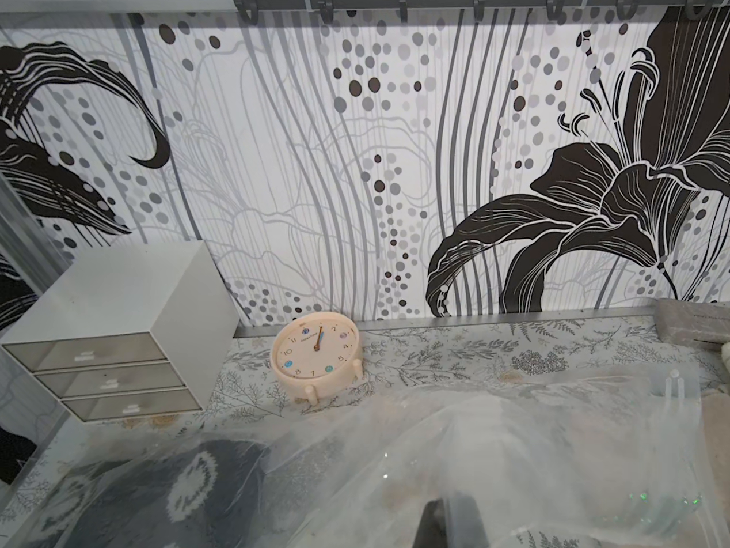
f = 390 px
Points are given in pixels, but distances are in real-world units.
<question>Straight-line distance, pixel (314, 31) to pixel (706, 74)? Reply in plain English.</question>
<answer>Around 45.0 cm.</answer>
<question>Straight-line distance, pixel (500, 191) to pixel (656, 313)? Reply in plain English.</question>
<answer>Around 31.8 cm.</answer>
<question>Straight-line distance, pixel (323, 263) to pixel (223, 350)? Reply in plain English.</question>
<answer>Around 19.0 cm.</answer>
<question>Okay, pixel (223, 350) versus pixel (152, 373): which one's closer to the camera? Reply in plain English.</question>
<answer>Looks like pixel (152, 373).</answer>
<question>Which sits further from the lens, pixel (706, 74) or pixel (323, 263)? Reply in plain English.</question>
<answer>I think pixel (323, 263).</answer>
